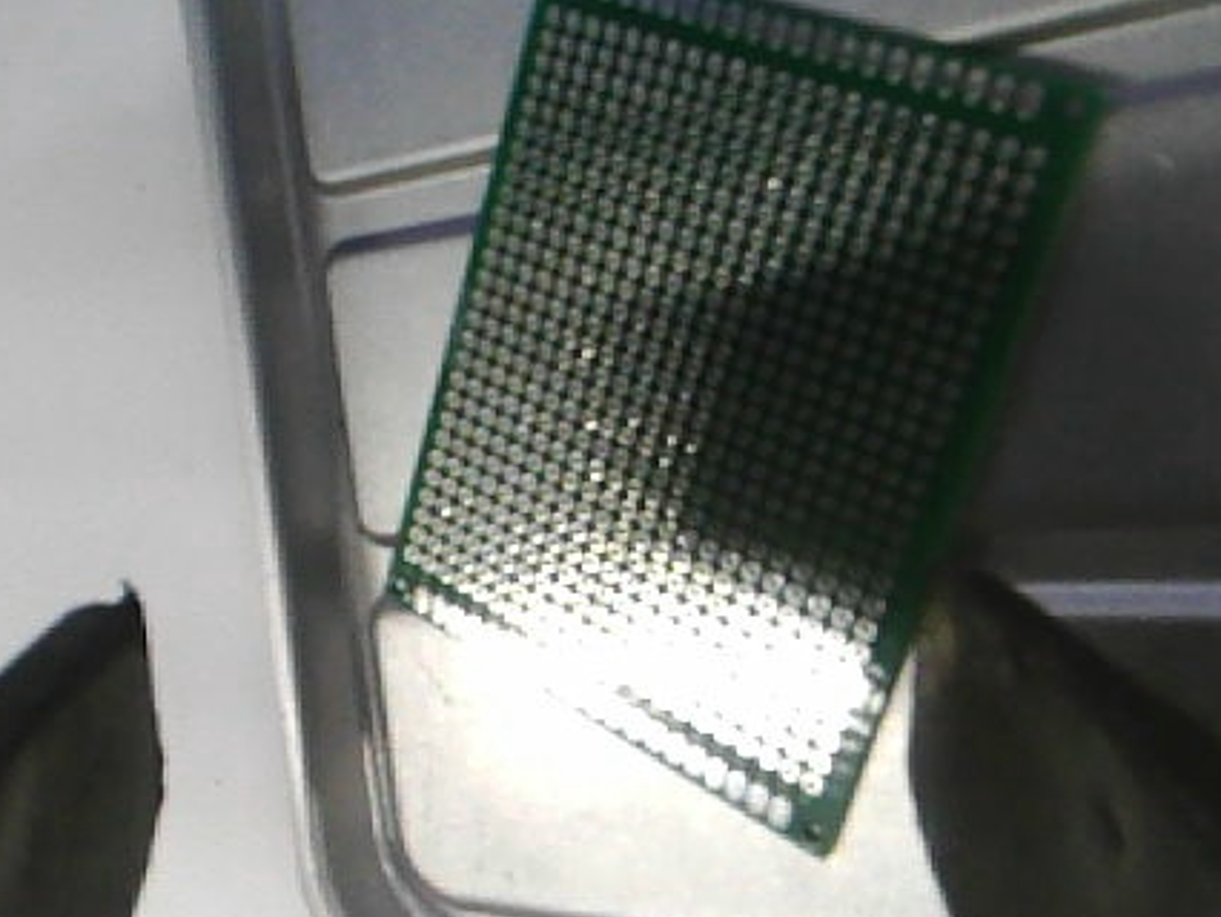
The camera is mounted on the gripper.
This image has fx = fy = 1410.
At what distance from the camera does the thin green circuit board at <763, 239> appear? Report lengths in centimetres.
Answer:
Estimated at 14.1 cm.
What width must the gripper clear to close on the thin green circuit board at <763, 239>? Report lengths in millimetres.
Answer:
Somewhere near 59 mm.
